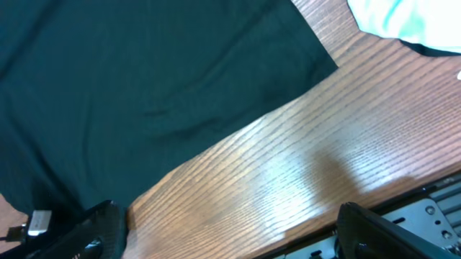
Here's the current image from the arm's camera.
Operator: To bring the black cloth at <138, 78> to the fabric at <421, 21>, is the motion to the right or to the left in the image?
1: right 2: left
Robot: 1
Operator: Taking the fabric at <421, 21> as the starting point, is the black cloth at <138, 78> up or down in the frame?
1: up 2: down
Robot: 2
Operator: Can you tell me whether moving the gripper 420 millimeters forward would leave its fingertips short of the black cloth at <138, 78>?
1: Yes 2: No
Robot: 2
